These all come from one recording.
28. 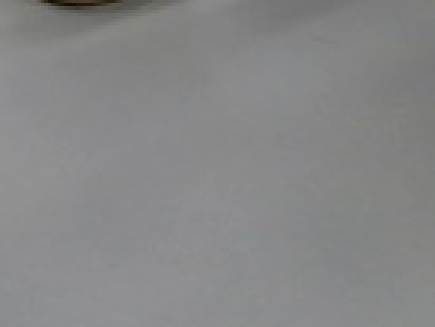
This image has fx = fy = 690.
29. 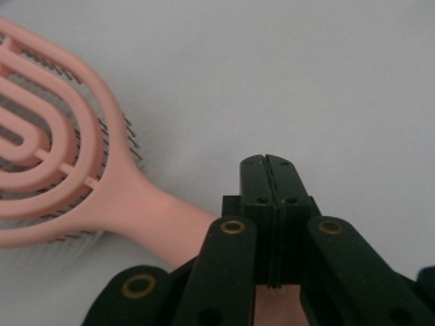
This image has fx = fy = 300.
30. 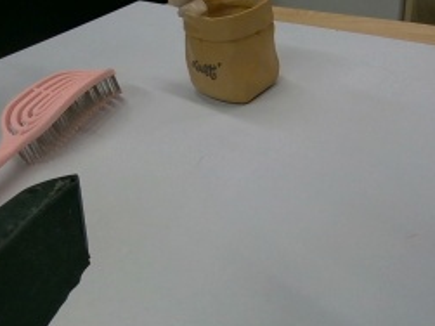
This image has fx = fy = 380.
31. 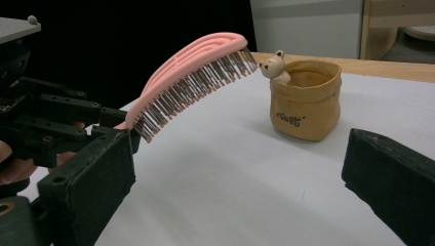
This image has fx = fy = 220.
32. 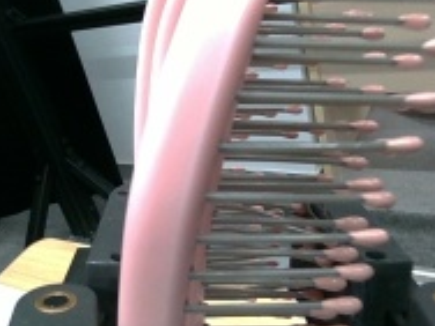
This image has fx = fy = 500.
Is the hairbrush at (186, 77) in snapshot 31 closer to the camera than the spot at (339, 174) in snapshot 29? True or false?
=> False.
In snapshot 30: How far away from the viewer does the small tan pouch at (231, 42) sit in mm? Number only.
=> 293
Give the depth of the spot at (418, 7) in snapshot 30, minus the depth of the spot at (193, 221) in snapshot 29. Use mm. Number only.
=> 1245
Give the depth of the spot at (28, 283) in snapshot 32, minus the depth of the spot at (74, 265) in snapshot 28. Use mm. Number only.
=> 354
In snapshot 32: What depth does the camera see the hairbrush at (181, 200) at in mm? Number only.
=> 61
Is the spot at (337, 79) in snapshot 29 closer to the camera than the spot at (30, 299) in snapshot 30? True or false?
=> False.
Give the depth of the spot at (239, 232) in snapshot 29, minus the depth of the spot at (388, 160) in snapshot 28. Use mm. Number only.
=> -199
